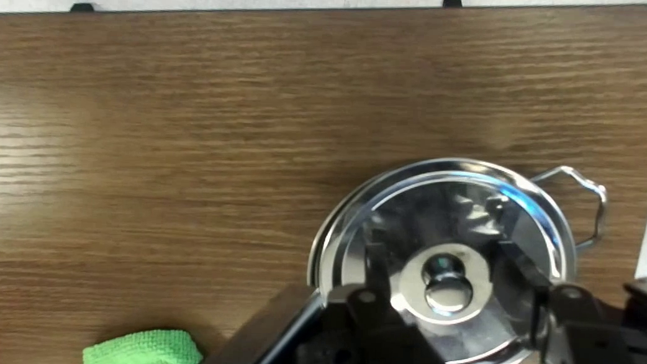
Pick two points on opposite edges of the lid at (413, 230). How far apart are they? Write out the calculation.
True size ≈ 7.1 cm
Endpoints: (351, 194), (529, 296)
Apparent size = √((529 - 351)² + (296 - 194)²) = 205 px
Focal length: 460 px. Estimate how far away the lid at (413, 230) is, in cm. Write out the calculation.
Depth = focal length · true size / apparent size = 460 · 7.1 / 205 = 15.9 cm
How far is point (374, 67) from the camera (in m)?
0.181
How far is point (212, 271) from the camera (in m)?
0.216
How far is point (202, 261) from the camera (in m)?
0.215
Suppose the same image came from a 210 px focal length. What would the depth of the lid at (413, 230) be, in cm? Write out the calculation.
Depth = focal length · true size / apparent size = 210 · 7.1 / 205 = 7.3 cm
